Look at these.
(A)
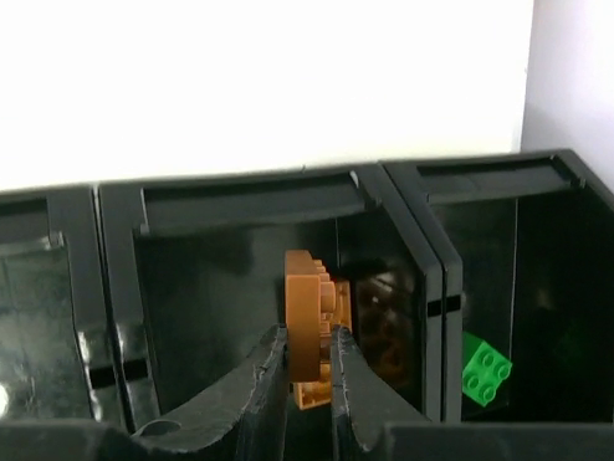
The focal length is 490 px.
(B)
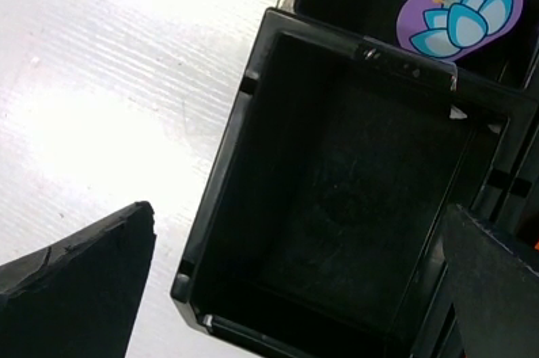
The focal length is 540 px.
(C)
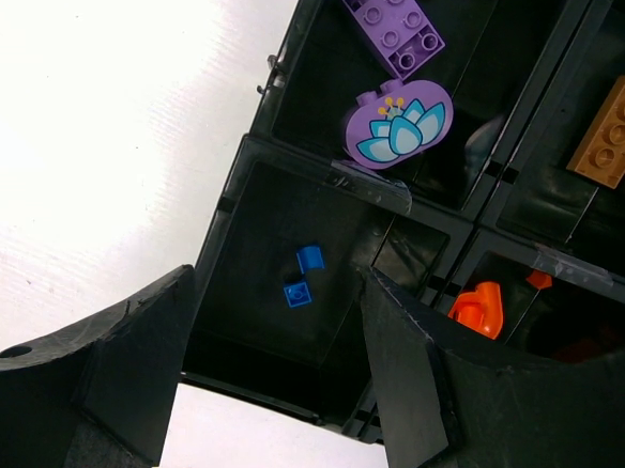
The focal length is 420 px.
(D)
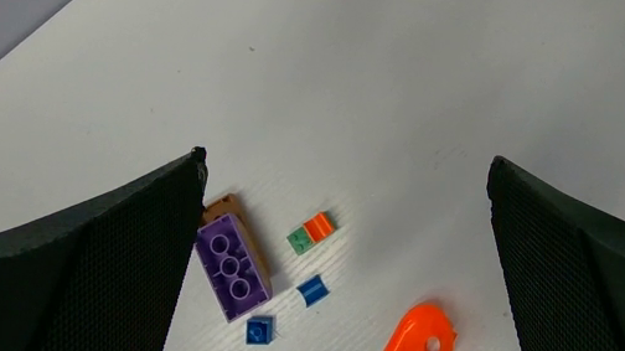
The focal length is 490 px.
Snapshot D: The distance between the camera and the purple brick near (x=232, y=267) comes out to 324 mm.
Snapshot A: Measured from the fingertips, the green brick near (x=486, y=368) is 183 mm away.
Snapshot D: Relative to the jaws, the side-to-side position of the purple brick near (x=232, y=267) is 83 mm to the left.
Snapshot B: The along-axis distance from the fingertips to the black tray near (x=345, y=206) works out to 91 mm.
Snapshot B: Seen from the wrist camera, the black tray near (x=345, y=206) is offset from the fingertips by 22 mm to the right.
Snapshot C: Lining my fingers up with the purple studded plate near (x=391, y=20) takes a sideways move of 61 mm to the right.
